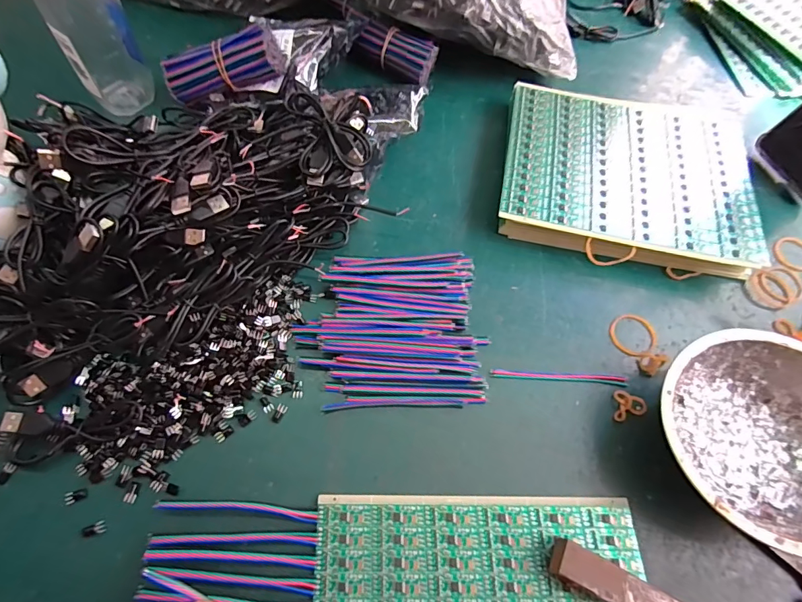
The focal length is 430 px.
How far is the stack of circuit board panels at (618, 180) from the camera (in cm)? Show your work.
Edge pixels: (503, 161), (757, 201)
Real size: about 22.5 cm
Size in the image = sqrt((757 - 503)^2 + (201 - 161)^2) = 257 px
Depth = focal length * real size / size in the image = 430 * 22.5 / 257 = 37.6 cm
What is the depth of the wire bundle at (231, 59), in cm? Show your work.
Edge pixels: (166, 86), (278, 46)
Real size: about 10.8 cm
Size in the image = sqrt((278 - 166)^2 + (86 - 46)^2) = 119 px
Depth = focal length * real size / size in the image = 430 * 10.8 / 119 = 39.0 cm
